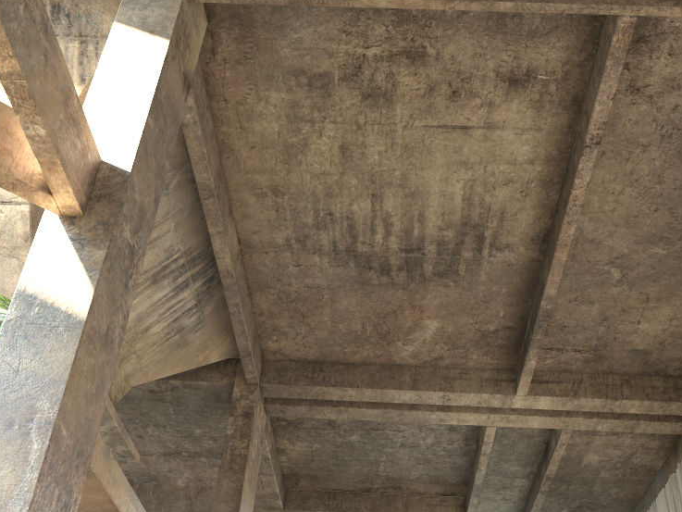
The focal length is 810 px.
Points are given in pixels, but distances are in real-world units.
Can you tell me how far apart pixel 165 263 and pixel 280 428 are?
5863 mm

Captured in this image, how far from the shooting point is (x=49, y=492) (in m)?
5.38

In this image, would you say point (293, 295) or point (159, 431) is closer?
point (293, 295)

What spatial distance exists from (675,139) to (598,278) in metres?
2.67

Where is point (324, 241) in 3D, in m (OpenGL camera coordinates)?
(-0.24, 0.20, -12.22)

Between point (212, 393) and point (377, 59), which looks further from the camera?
point (212, 393)

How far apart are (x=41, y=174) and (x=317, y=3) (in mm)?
3519

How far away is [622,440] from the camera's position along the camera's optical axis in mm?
15851

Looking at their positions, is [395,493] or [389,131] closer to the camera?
[389,131]

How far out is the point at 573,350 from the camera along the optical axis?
13.7 meters

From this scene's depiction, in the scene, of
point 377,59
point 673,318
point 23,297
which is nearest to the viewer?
point 23,297

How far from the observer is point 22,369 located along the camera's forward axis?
5822mm

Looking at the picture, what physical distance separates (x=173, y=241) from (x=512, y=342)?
5827mm

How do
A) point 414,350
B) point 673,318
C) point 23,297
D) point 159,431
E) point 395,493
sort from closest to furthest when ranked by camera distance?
point 23,297, point 673,318, point 414,350, point 159,431, point 395,493

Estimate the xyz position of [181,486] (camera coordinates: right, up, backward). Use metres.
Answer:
(-3.56, -5.08, -17.68)

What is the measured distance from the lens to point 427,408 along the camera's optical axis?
1461 cm

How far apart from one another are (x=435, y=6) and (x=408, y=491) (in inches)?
490

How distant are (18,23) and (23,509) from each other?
318cm

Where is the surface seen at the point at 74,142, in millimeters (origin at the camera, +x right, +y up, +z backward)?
(-2063, 856, -6667)

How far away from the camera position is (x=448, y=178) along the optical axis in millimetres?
11120

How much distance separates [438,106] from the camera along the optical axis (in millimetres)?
10288

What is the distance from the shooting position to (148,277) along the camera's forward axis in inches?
464

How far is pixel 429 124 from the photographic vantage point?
10.5 metres
